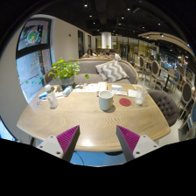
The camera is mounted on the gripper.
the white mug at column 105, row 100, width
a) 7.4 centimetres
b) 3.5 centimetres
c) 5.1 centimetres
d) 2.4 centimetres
a)
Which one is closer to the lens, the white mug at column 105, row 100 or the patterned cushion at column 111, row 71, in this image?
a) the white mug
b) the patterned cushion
a)
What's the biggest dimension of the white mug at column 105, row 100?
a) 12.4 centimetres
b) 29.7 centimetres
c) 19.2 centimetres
a)
